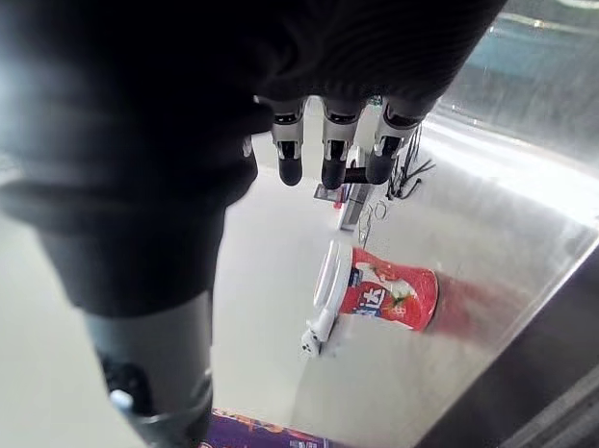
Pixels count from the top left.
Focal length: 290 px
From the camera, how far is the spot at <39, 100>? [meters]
approx. 0.042 m
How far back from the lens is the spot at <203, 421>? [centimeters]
approx. 7.7 cm
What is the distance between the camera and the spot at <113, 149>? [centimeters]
approx. 4.5 cm
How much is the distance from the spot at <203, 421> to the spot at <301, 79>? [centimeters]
approx. 9.6 cm
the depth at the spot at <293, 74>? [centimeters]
approx. 7.0 cm
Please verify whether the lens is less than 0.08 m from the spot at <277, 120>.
no
